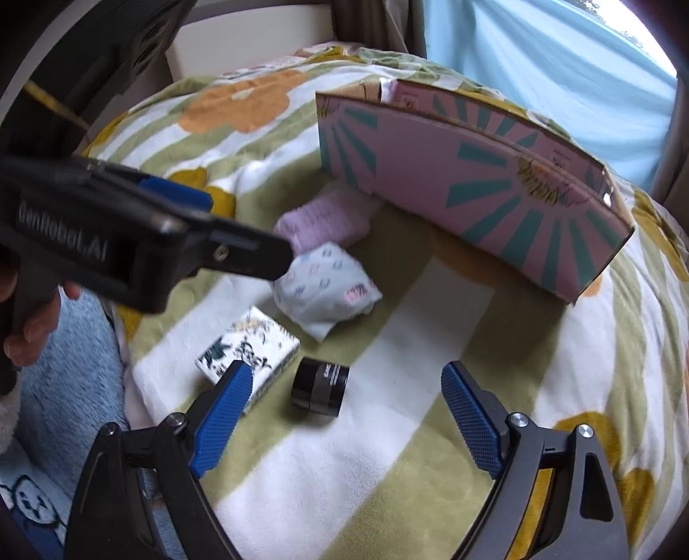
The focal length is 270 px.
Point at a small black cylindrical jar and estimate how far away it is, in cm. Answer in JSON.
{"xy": [320, 387], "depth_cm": 14.8}
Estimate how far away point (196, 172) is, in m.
0.324
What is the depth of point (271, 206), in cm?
26.5
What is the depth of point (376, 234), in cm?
23.9
